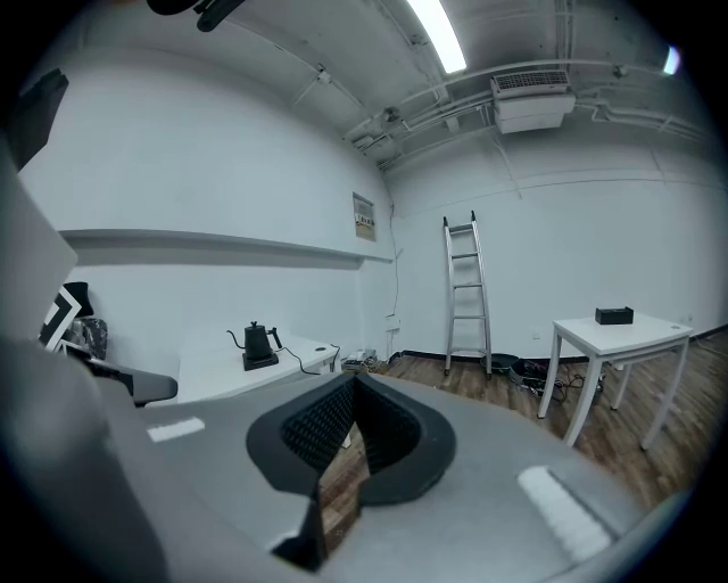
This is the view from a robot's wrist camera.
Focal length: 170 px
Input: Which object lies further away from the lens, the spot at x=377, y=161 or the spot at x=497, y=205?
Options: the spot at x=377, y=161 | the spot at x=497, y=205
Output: the spot at x=377, y=161
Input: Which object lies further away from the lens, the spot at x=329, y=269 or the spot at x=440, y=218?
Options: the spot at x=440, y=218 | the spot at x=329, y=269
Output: the spot at x=440, y=218
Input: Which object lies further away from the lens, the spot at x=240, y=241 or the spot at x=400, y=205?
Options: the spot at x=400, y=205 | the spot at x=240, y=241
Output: the spot at x=400, y=205
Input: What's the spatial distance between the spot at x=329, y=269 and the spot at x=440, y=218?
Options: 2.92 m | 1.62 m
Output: 1.62 m
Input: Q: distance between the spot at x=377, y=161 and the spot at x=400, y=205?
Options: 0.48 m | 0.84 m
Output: 0.84 m
